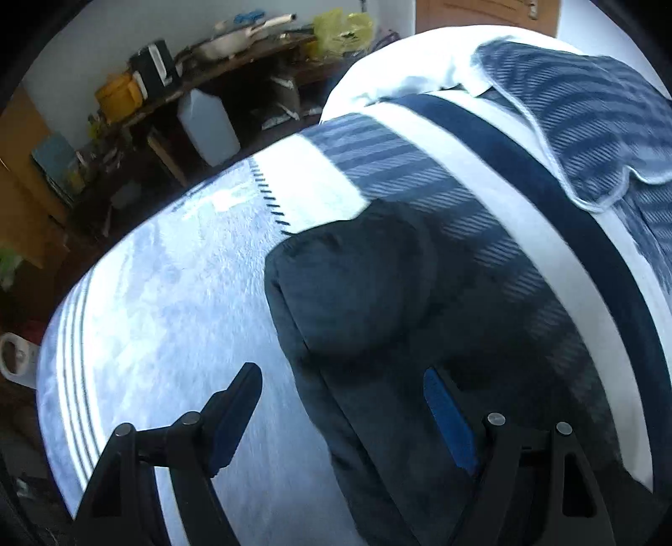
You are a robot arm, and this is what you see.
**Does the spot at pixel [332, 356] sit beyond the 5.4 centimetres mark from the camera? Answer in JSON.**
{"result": true}

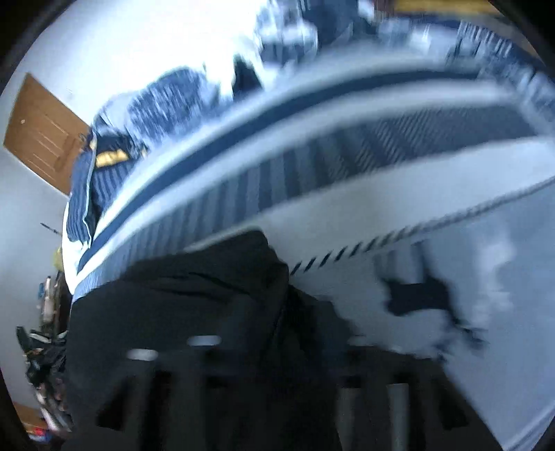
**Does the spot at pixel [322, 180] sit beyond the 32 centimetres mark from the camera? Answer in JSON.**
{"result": false}

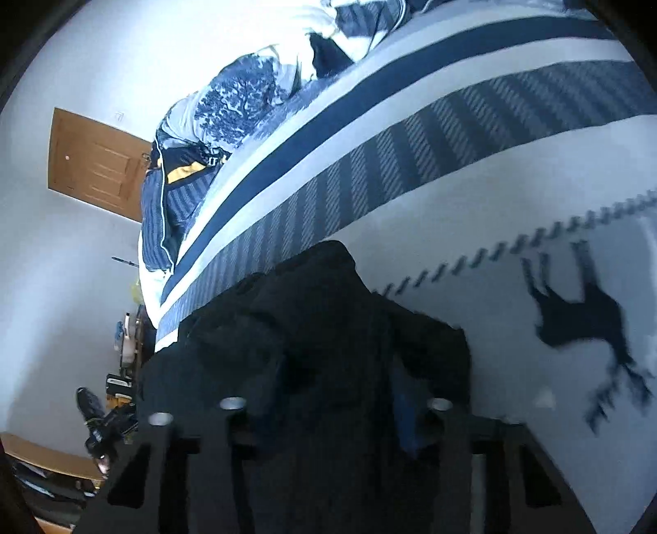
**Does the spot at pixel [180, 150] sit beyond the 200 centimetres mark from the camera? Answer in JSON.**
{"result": false}

